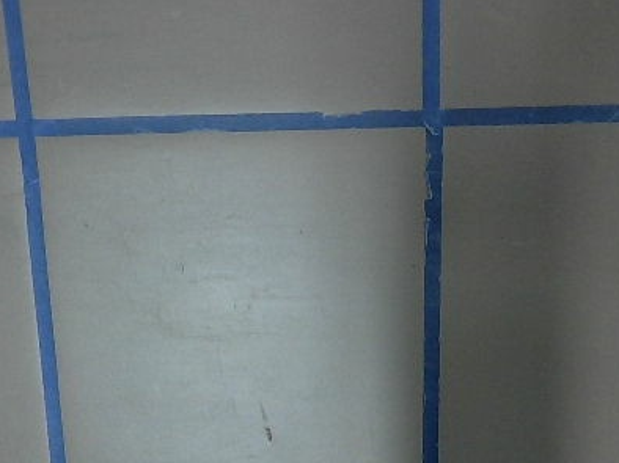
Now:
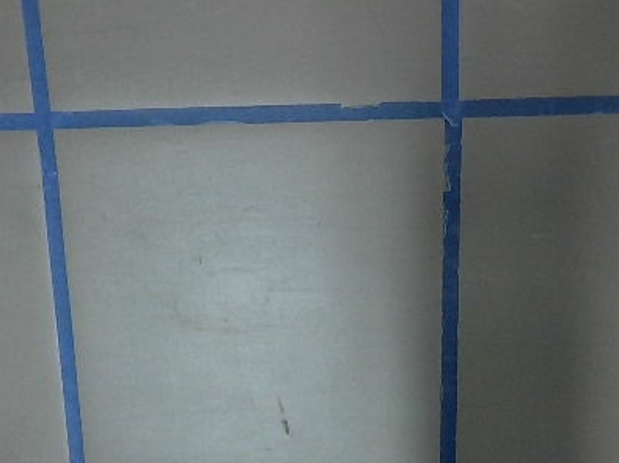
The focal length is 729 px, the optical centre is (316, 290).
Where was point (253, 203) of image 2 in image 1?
[236, 210]
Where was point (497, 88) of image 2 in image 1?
[477, 97]
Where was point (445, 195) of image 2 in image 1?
[426, 203]
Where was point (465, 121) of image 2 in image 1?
[447, 130]
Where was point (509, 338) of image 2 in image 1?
[491, 345]
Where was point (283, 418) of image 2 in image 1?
[266, 425]
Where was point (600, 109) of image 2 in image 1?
[580, 118]
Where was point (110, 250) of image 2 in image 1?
[92, 257]
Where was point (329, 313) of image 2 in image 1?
[311, 320]
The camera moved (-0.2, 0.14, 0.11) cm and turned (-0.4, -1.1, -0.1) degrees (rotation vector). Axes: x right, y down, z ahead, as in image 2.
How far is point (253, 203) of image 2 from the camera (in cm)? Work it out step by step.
Match in image 1: (236, 210)
Lens distortion: small
Without the rotation = (236, 210) rotated by (0.4, 1.1, 0.1) degrees = (250, 205)
Parallax in x = 250 − 253 = -3 px, too small to triangulate
Depth ≈ 43.4 cm
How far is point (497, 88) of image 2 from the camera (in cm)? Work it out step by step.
Match in image 1: (477, 97)
Lens distortion: small
Without the rotation = (477, 97) rotated by (0.4, 1.1, 0.1) degrees = (492, 91)
Parallax in x = 492 − 497 = -5 px, too small to triangulate
Depth ≈ 41.1 cm
